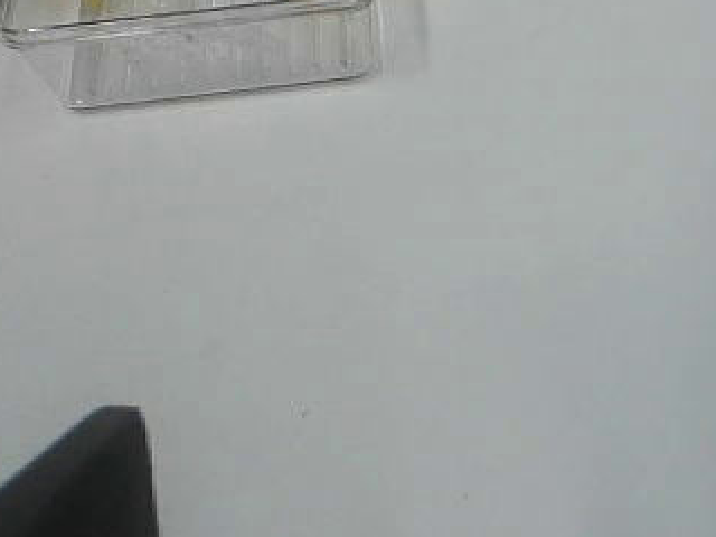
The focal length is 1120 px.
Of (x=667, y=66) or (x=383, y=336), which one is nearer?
(x=383, y=336)

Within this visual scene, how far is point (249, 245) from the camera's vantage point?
1.301ft

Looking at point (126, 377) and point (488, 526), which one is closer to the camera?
point (488, 526)

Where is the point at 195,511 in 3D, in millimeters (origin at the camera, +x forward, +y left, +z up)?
(351, 48, -73)

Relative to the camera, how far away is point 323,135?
416 millimetres

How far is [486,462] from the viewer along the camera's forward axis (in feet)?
1.132

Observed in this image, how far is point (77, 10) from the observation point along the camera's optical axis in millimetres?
460

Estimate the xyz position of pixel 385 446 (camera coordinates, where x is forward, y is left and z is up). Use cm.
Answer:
(35.2, -0.9, -5.5)

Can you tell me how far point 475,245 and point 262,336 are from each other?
0.078 m

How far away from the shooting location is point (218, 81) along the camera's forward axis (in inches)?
16.73

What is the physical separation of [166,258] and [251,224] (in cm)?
3.1

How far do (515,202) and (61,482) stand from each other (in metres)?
0.302

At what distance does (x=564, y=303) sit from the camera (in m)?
0.368

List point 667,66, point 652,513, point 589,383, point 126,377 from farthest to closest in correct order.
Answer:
point 667,66 > point 126,377 > point 589,383 > point 652,513

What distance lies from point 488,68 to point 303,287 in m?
0.114

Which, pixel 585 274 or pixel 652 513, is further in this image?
pixel 585 274

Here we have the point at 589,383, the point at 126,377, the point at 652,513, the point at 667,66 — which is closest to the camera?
the point at 652,513

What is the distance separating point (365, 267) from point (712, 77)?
14.9 cm

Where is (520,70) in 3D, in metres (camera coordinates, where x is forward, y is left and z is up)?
(0.420, -0.062, 0.076)

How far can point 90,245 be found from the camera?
15.96 inches

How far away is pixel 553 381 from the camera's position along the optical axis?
1.164 feet

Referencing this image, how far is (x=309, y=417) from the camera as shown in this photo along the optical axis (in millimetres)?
361

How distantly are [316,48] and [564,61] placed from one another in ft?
0.311
